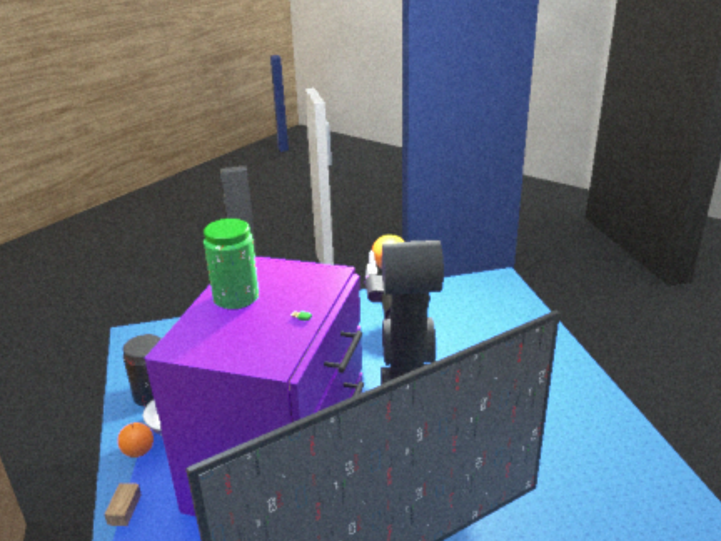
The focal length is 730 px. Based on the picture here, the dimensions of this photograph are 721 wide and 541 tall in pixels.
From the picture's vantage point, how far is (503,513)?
121.8 centimetres

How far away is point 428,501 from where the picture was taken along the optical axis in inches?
37.29

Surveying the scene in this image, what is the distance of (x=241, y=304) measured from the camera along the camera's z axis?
1.180 m

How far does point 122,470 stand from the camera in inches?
52.19

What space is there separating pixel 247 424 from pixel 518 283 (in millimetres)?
1004

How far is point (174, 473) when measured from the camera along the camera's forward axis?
1183 mm

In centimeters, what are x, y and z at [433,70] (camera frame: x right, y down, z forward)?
(22.1, -60.8, 228.6)

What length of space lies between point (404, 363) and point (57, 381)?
1751mm

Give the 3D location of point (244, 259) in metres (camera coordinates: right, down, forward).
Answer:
(-0.183, -0.017, 1.150)

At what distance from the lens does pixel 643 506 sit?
1225mm

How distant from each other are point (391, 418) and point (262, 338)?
1.110 feet

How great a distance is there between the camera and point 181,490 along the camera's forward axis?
3.935 ft

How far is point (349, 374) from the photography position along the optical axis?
1304mm
